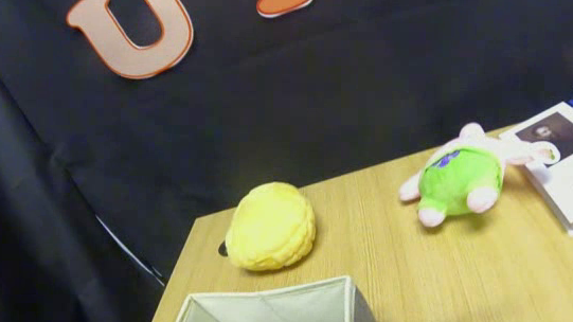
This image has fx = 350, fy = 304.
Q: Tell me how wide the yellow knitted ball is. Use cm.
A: 13.9
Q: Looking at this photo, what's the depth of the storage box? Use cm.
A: 33.6
